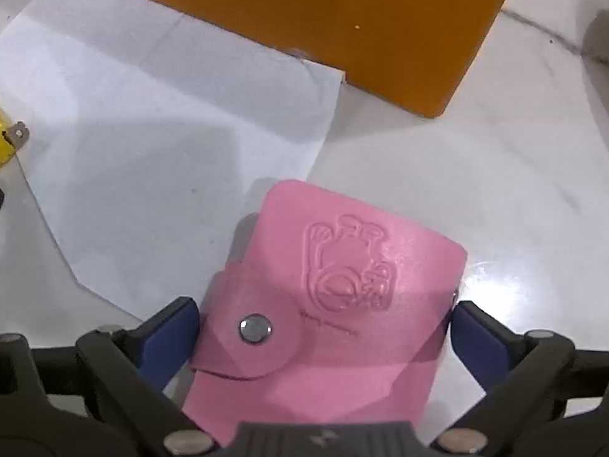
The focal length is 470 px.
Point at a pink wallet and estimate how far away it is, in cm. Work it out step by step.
Pixel: (326, 326)
Opposite edges: (208, 298), (437, 360)
Size in the image = √((437 − 208)² + (360 − 298)²) = 237 px
Actual size ≈ 7.0 cm
Depth = focal length × actual size / size in the image = 470 × 7.0 / 237 = 13.9 cm
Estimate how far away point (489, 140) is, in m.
0.198
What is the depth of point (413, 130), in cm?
19.6
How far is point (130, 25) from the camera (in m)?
0.205
